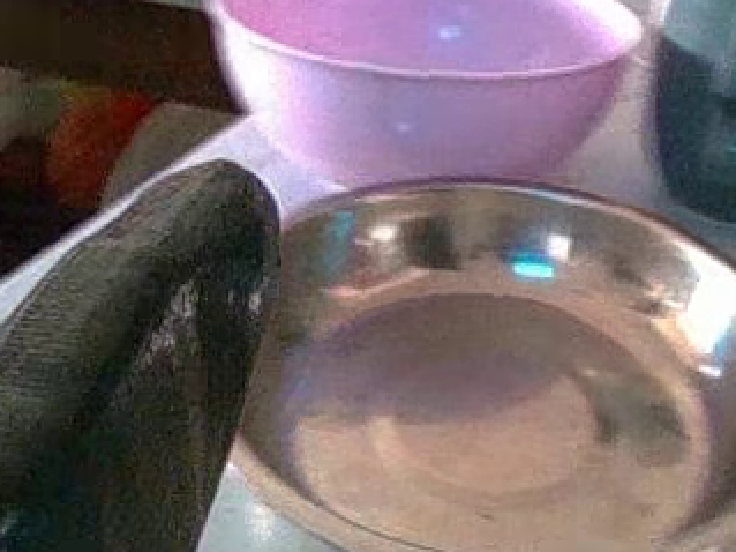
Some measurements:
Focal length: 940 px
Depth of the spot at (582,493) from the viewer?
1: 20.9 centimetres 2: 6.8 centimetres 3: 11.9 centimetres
1
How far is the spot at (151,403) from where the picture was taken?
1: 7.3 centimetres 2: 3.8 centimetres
1
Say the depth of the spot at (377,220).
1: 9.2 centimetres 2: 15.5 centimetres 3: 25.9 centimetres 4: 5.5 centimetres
3
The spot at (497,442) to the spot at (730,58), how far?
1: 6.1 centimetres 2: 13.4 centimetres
2
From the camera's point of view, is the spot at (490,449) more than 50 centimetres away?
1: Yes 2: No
2
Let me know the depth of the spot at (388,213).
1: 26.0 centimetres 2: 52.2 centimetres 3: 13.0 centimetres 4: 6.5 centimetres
1
